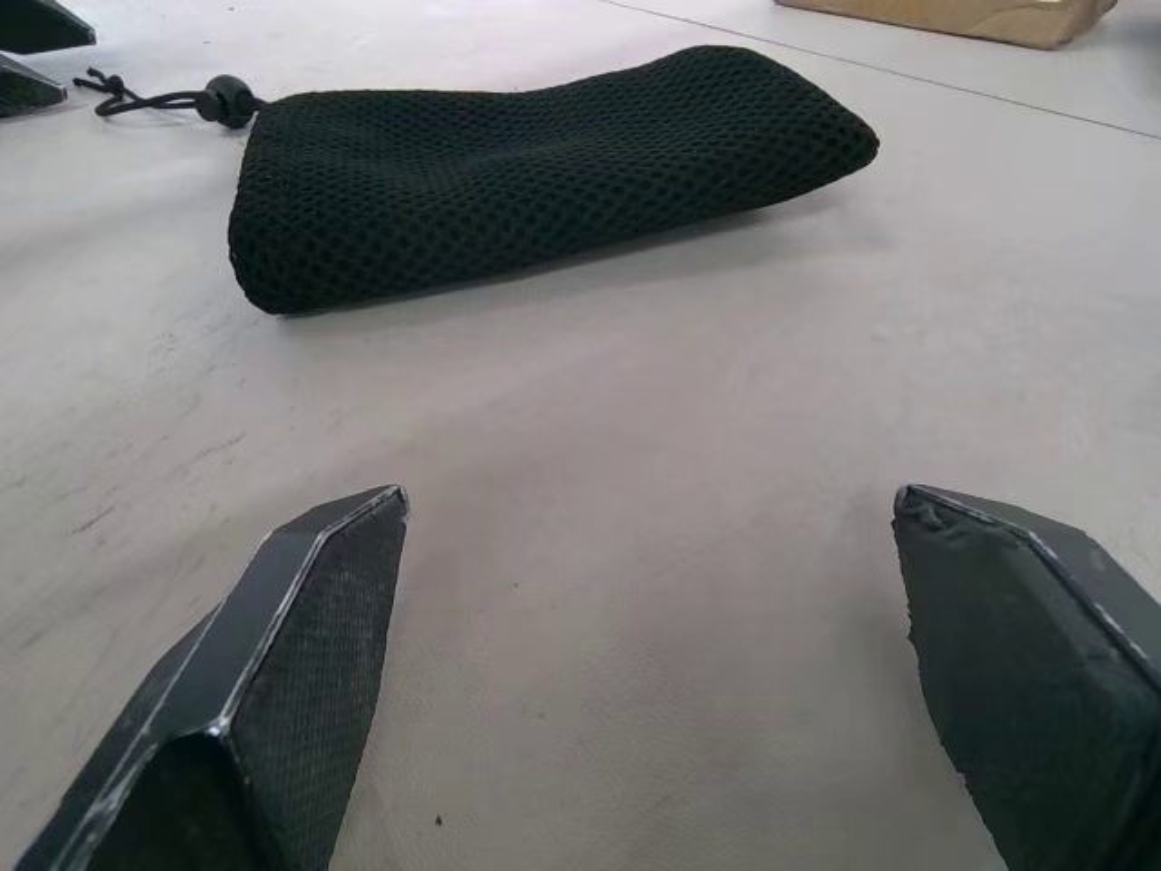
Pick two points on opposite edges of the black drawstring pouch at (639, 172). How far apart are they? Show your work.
Physical size ≈ 15.1 cm
Endpoints: (238, 192), (868, 162)
Size in the image = √((868 − 238)² + (192 − 162)²) = 631 px
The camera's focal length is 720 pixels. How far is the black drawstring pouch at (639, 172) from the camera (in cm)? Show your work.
Depth = focal length × physical size / size in the image = 720 × 15.1 / 631 = 17.2 cm
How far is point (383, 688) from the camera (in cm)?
9.5
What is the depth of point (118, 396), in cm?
14.1
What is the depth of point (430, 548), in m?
0.111
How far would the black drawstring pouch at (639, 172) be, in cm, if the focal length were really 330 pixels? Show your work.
Depth = focal length × physical size / size in the image = 330 × 15.1 / 631 = 7.9 cm
